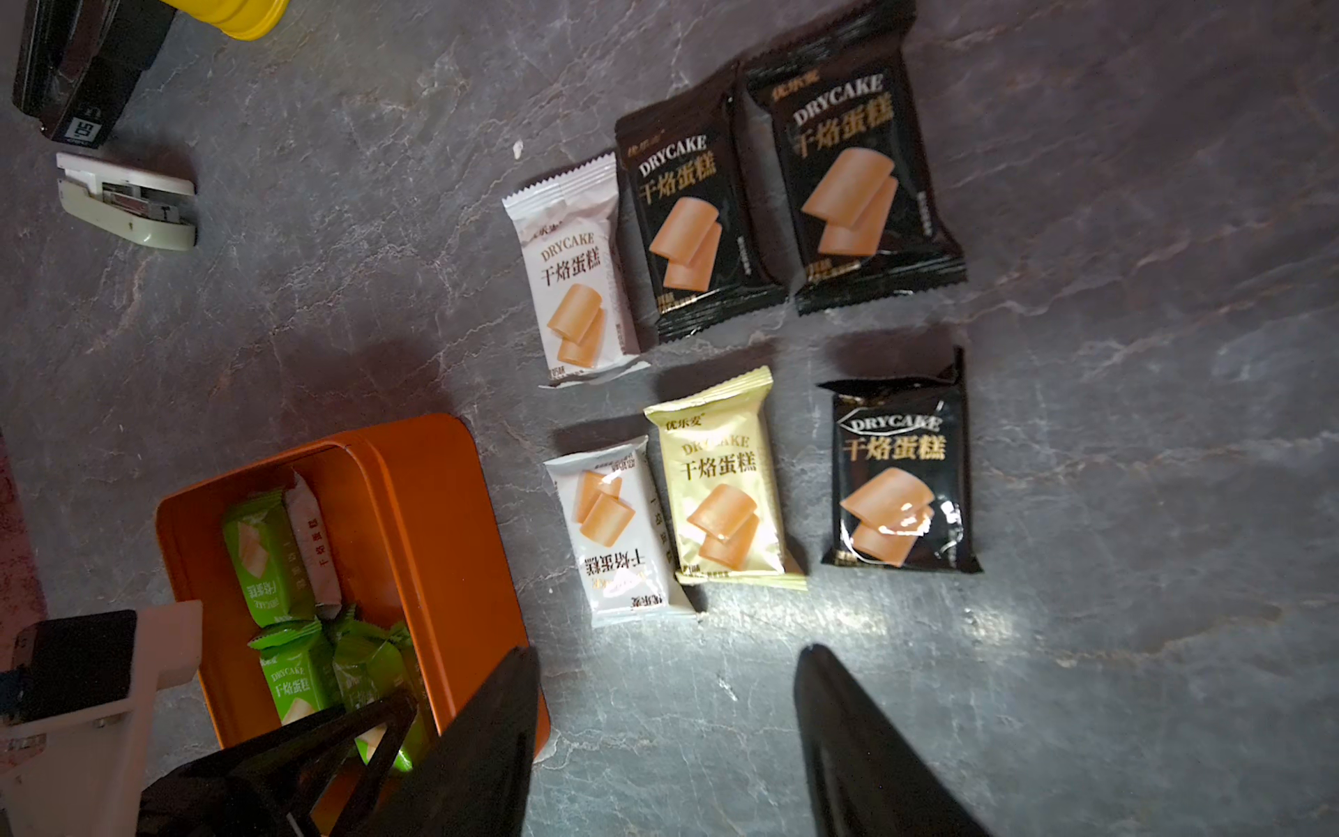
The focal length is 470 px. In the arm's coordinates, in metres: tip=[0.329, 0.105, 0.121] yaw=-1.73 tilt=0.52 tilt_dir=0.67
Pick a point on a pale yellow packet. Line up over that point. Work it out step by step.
Pale yellow packet: at (713, 428)
Spot straight below the gripper: (760, 518)
Error right in the image ≈ -0.019 m
Error up in the image ≈ 0.032 m
Image right, in the arm's axes = (cos(yaw), sin(yaw)) = (cos(-1.73), sin(-1.73)) = (-0.159, -0.987)
Image up, in the arm's axes = (-sin(yaw), cos(yaw)) = (0.987, -0.159)
Move = error right × image right + error up × image up = -0.019 × (-0.159, -0.987) + 0.032 × (0.987, -0.159) = (0.035, 0.014) m
New position = tip + move = (0.329, 0.105) + (0.035, 0.014) = (0.364, 0.119) m
Length of the move = √(0.035² + 0.014²) = 0.038 m
Lined up to begin with (within 0.02 m)? 0.038 ≥ 0.02, so no
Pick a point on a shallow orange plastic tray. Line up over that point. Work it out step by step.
Shallow orange plastic tray: at (397, 478)
Spot straight below the gripper: (760, 518)
Error right in the image ≈ -0.158 m
Error up in the image ≈ 0.006 m
Image right, in the arm's axes = (cos(yaw), sin(yaw)) = (cos(-1.73), sin(-1.73)) = (-0.159, -0.987)
Image up, in the arm's axes = (-sin(yaw), cos(yaw)) = (0.987, -0.159)
Move = error right × image right + error up × image up = -0.158 × (-0.159, -0.987) + 0.006 × (0.987, -0.159) = (0.031, 0.155) m
New position = tip + move = (0.329, 0.105) + (0.031, 0.155) = (0.360, 0.260) m
Length of the move = √(0.031² + 0.155²) = 0.158 m
Lined up to begin with (within 0.02 m)? 0.158 ≥ 0.02, so no
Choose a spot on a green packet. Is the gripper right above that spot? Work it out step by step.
Green packet: at (258, 530)
Spot straight below the gripper: (760, 518)
Error right in the image ≈ -0.288 m
Error up in the image ≈ -0.039 m
Image right, in the arm's axes = (cos(yaw), sin(yaw)) = (cos(-1.73), sin(-1.73)) = (-0.159, -0.987)
Image up, in the arm's axes = (-sin(yaw), cos(yaw)) = (0.987, -0.159)
Move = error right × image right + error up × image up = -0.288 × (-0.159, -0.987) + (-0.039) × (0.987, -0.159) = (0.007, 0.290) m
New position = tip + move = (0.329, 0.105) + (0.007, 0.290) = (0.336, 0.395) m
Length of the move = √(0.007² + 0.290²) = 0.290 m
Lined up (within 0.02 m)? 0.290 ≥ 0.02, so no
